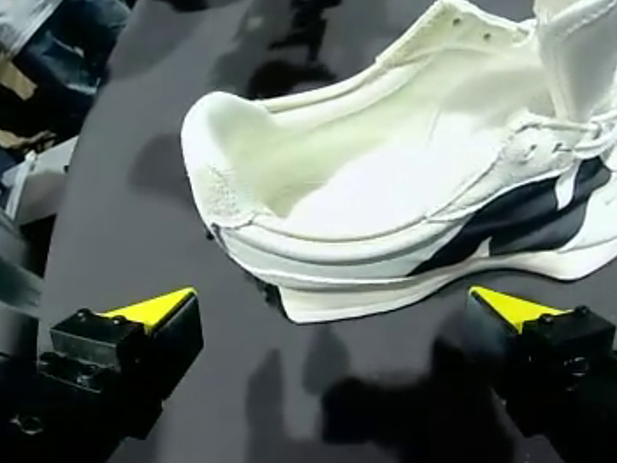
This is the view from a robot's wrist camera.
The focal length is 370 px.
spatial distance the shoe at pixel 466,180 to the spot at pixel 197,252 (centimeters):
19.2
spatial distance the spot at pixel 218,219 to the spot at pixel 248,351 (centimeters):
10.9
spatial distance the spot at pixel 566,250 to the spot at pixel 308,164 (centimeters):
13.6
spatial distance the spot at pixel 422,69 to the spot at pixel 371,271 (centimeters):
8.9
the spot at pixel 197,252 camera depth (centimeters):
24.9
